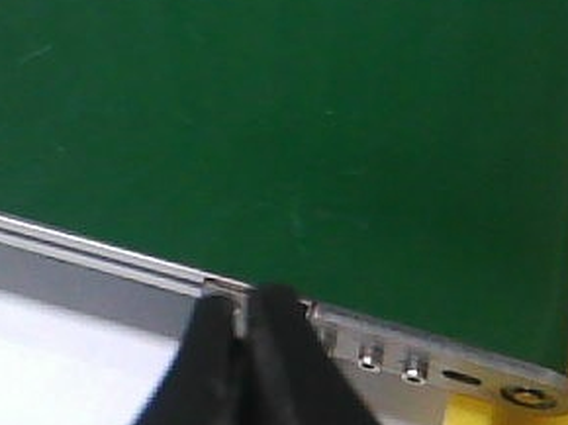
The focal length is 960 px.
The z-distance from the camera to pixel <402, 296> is 29.8 cm.
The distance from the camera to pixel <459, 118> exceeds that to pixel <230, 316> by 22.2 cm.
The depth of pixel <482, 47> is 34.1 cm.
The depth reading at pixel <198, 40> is 33.5 cm.
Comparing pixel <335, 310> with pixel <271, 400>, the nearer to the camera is pixel <271, 400>.
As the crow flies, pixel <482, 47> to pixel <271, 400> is 27.2 cm.
